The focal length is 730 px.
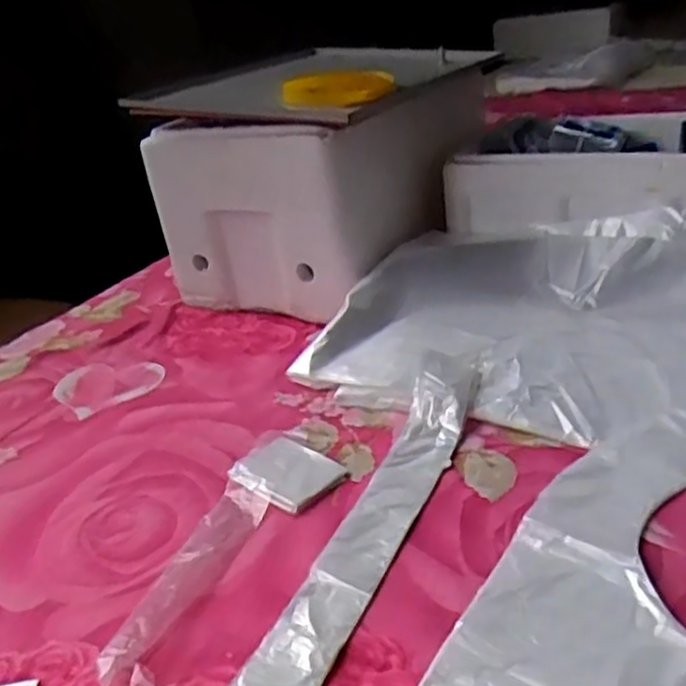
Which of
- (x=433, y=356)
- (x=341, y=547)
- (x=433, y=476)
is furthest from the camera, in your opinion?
(x=433, y=356)

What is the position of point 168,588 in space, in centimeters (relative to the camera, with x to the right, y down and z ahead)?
(-12.2, 17.2, 51.1)

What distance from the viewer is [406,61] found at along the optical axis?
103.1cm

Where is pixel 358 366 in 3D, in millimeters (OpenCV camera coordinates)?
(15, 22, 712)

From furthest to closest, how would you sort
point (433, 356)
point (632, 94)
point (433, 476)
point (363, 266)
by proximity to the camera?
1. point (632, 94)
2. point (363, 266)
3. point (433, 356)
4. point (433, 476)

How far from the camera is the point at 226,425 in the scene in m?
0.696

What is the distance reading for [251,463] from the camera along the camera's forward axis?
621mm

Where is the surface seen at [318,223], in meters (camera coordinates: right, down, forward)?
(-0.027, -0.130, 0.794)

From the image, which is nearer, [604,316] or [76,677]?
[76,677]

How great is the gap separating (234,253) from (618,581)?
0.562m

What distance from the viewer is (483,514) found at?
1.811 ft

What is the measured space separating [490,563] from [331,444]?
7.63 inches

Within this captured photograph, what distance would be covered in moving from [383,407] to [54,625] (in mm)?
327

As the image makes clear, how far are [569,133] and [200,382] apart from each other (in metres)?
0.577

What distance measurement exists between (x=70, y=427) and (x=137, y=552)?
8.77 inches

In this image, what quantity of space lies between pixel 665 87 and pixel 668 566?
1853 millimetres

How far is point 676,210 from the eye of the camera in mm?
783

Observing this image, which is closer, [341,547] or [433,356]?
[341,547]

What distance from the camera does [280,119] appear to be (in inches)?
29.24

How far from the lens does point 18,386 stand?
2.678 feet

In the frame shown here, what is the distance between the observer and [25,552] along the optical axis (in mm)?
574

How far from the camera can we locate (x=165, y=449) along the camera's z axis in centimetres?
67.4
